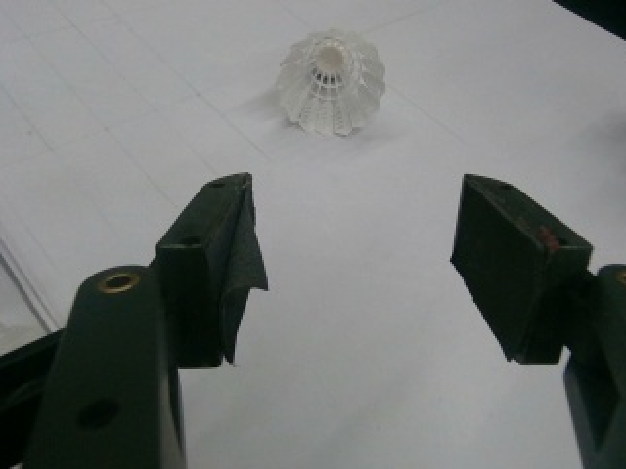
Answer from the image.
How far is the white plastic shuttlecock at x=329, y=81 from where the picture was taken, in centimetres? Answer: About 26 centimetres
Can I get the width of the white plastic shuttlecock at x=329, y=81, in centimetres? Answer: About 6 centimetres
